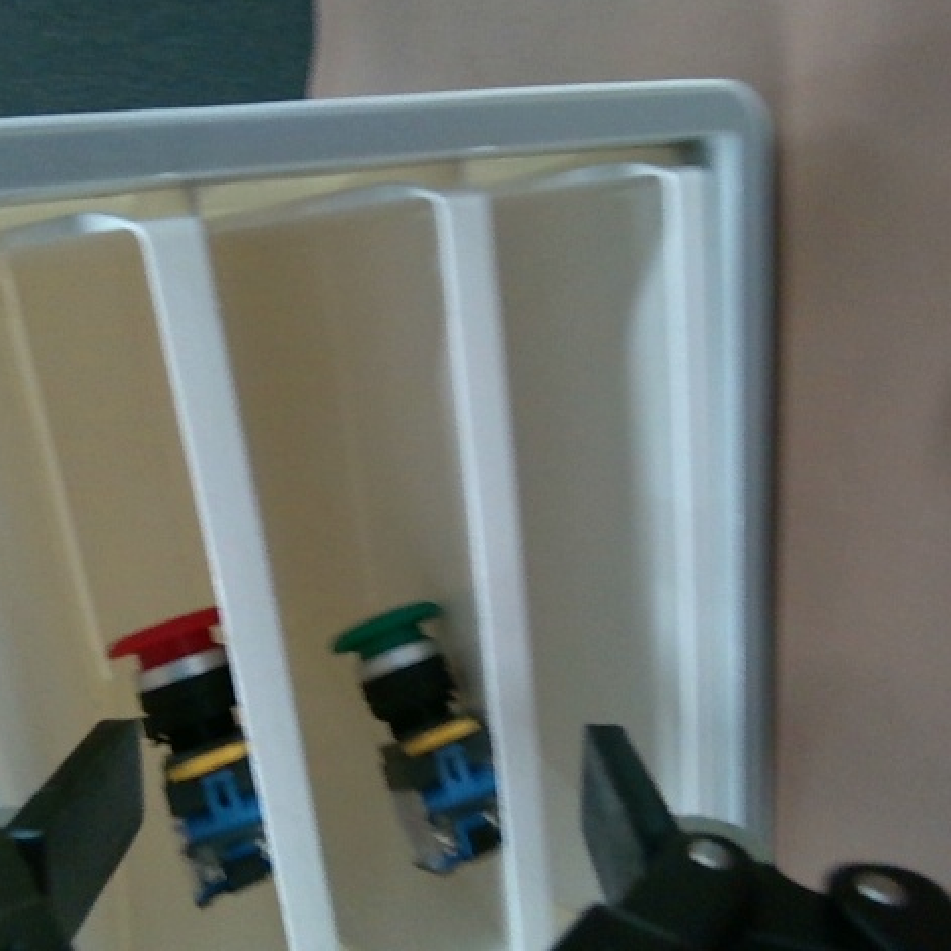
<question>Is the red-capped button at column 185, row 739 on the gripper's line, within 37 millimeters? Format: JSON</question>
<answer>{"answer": false}</answer>
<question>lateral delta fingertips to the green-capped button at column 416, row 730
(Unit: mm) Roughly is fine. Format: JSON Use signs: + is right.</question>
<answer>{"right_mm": 12}</answer>
